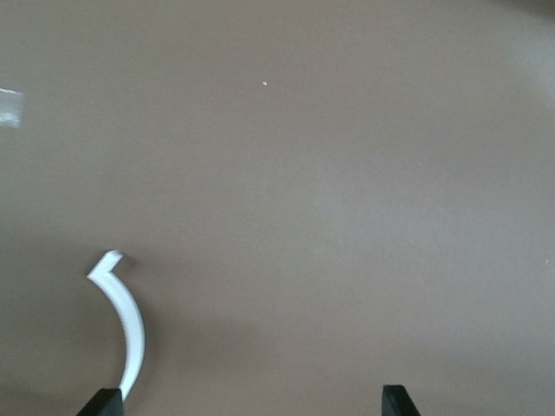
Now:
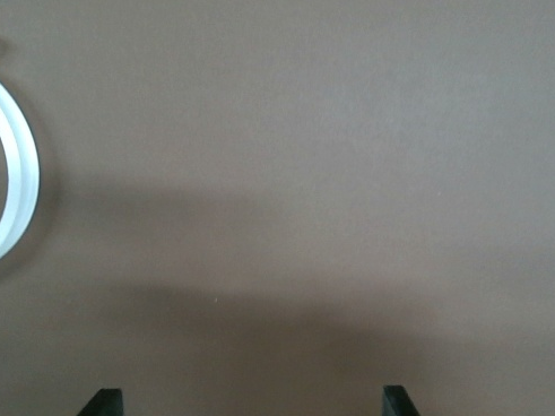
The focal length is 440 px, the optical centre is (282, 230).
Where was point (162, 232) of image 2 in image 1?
[228, 405]
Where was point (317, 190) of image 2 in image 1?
[347, 378]
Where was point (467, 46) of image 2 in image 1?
[458, 282]
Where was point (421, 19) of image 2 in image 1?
[427, 263]
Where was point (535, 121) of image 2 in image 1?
[503, 336]
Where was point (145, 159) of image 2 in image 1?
[223, 349]
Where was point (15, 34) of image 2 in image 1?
[142, 254]
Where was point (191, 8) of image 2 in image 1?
[271, 245]
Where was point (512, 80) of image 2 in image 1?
[488, 307]
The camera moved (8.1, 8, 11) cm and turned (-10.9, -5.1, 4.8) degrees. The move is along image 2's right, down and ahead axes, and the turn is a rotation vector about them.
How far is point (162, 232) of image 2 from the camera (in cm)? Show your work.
In image 1: (228, 405)
Lens distortion: small
With the camera's turn undone = (228, 405) rotated by (10.9, 5.1, -4.8) degrees = (280, 315)
Disparity in x = 280 − 162 = 118 px
Pixels from centre = 280 − 282 = -2 px
Depth = (focal length × move right − pixels from centre × move ahead) ÷ disparity = (440 × 8.1 − (-2) × 11) ÷ 118 = (3564 − (-22)) ÷ 118 = 3586 ÷ 118 = 30.4 cm
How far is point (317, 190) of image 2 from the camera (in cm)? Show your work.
In image 1: (347, 378)
Lens distortion: small
With the camera's turn undone = (347, 378) rotated by (10.9, 5.1, -4.8) degrees = (393, 284)
Disparity in y = 284 − 190 = 94 px
Pixels from centre = 284 − 230 = 54 px
Depth = (focal length × move down − pixels from centre × move ahead) ÷ disparity = (440 × 8 − 54 × 11) ÷ 94 = (3520 − 594) ÷ 94 = 2926 ÷ 94 = 31.1 cm
